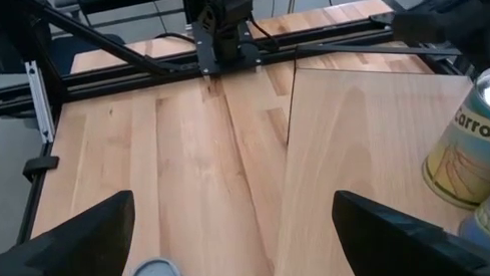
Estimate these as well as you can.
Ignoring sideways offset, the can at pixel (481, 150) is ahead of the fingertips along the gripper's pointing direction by 123 mm.
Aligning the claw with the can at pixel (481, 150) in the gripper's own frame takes 188 mm right and 29 mm down.
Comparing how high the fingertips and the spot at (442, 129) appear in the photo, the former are lower.
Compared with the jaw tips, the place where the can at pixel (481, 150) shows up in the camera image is higher.
